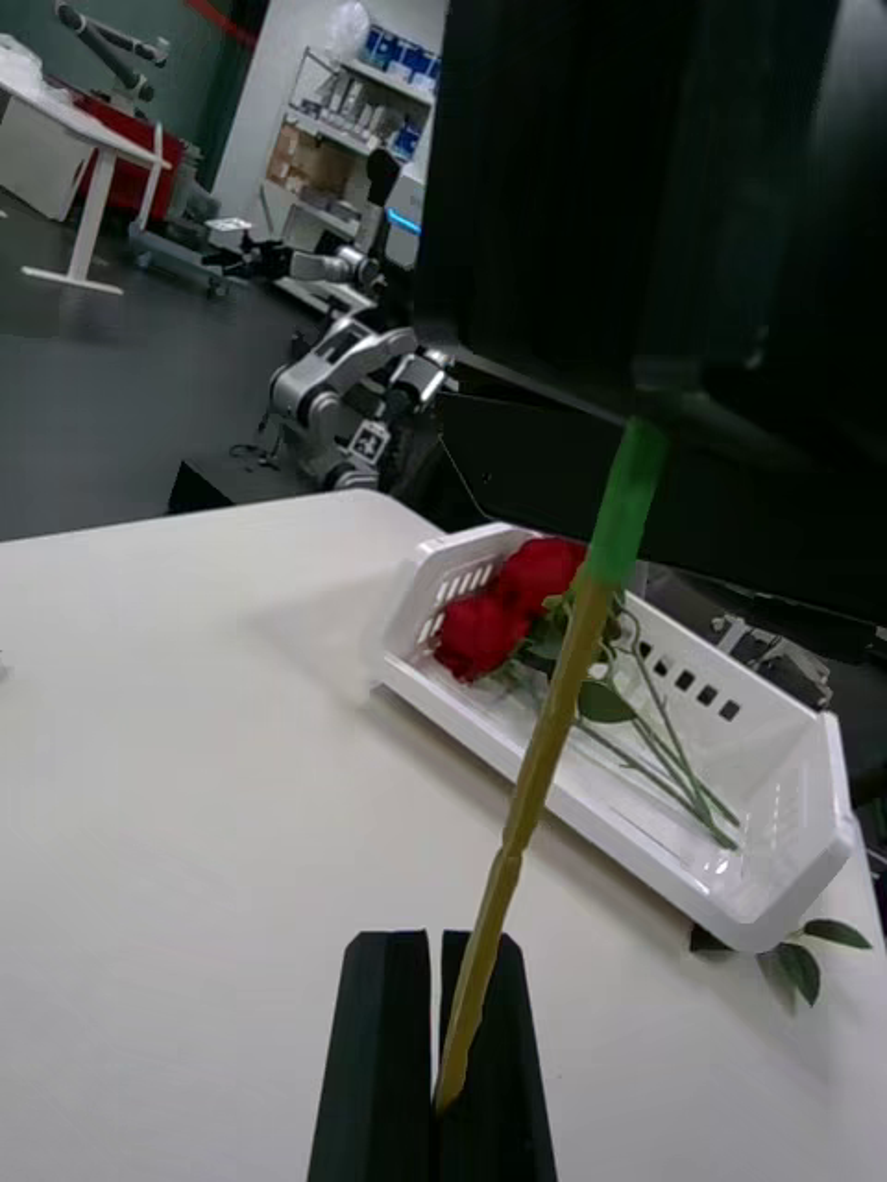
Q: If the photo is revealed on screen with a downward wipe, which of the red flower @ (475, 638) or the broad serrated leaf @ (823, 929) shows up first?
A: the red flower
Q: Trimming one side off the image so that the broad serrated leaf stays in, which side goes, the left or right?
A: left
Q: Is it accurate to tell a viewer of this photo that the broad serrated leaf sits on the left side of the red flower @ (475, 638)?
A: no
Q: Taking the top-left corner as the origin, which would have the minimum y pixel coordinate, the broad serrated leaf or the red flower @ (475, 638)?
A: the red flower
